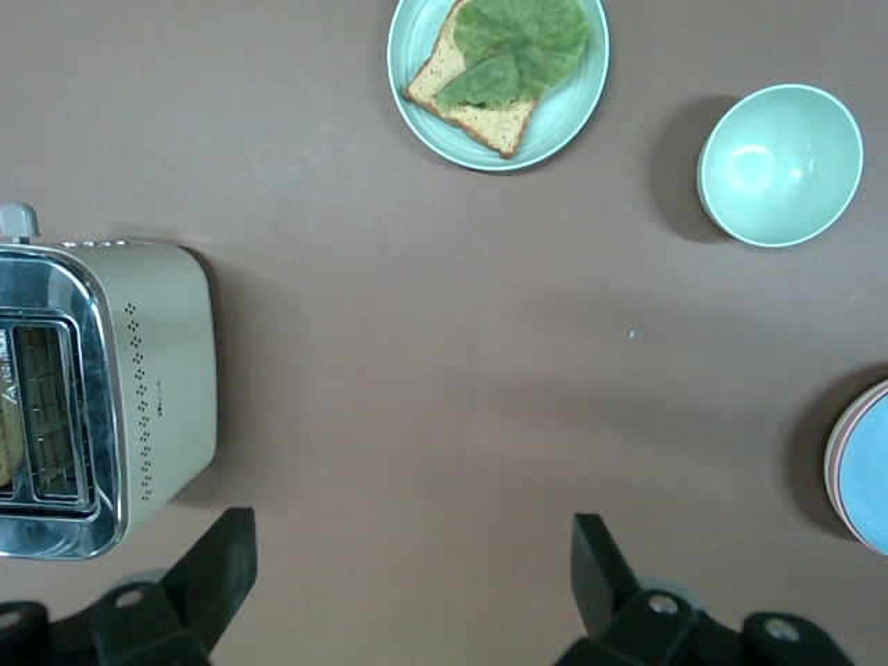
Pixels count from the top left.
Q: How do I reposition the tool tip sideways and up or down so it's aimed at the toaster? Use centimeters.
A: 24.1 centimetres to the left and 3.4 centimetres up
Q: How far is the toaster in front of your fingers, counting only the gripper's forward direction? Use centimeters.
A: Approximately 23.3 centimetres
